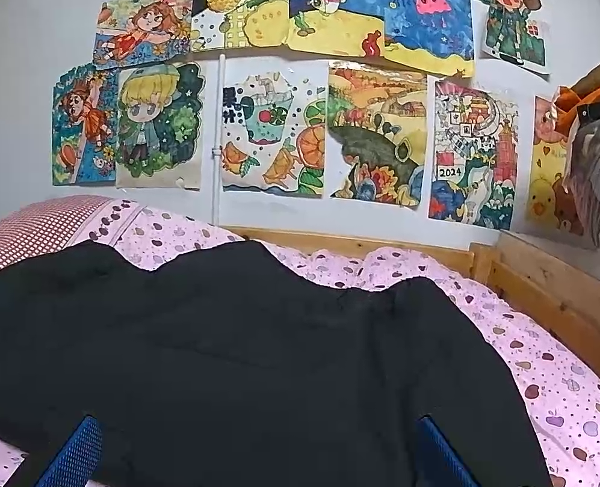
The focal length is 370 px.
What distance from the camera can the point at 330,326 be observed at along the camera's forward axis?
296 mm

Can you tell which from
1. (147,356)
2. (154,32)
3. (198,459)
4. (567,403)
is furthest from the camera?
(154,32)

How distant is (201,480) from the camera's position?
0.163 meters

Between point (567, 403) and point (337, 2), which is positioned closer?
point (567, 403)

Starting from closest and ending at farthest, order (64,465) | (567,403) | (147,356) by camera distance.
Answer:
(64,465)
(147,356)
(567,403)

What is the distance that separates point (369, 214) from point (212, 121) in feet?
1.530

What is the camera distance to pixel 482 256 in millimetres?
861

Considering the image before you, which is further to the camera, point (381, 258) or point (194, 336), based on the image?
point (381, 258)

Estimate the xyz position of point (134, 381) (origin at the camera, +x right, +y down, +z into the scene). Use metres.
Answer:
(-0.101, 0.082, 0.199)

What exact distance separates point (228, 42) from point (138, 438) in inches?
36.78

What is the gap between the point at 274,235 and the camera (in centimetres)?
90.6

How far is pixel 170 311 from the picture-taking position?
0.267 meters

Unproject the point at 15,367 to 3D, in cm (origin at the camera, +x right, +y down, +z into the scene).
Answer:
(-19.8, 7.9, 19.3)

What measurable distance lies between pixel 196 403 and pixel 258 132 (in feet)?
2.670

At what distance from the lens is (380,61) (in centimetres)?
86.1

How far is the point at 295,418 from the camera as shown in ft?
0.648

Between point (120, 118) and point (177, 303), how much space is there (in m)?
0.853

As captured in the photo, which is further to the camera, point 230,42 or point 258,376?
point 230,42

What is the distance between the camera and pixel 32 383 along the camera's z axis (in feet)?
0.610

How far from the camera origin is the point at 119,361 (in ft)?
0.690

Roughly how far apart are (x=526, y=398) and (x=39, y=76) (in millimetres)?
1393

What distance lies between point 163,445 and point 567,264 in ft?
2.407

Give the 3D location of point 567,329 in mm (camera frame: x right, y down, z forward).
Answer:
(480, 123, 520)
